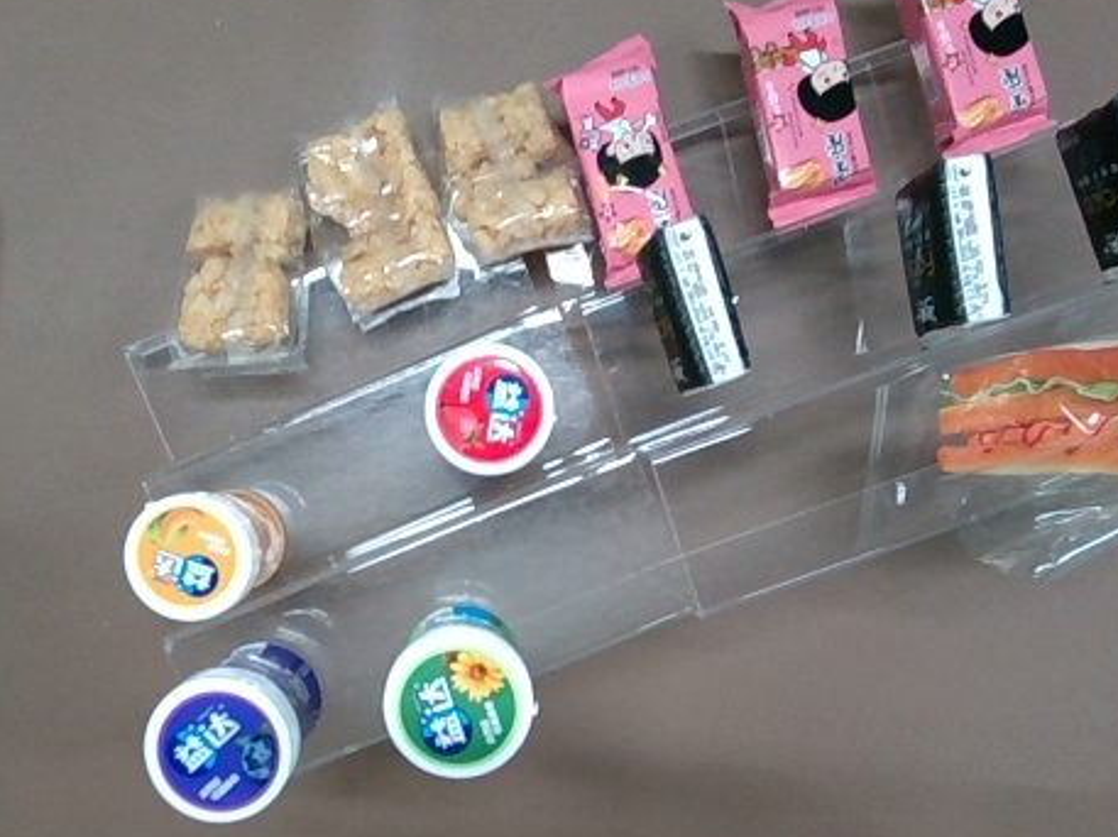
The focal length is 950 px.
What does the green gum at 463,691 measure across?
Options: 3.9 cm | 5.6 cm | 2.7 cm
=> 5.6 cm
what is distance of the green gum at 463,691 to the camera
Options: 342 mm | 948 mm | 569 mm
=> 342 mm
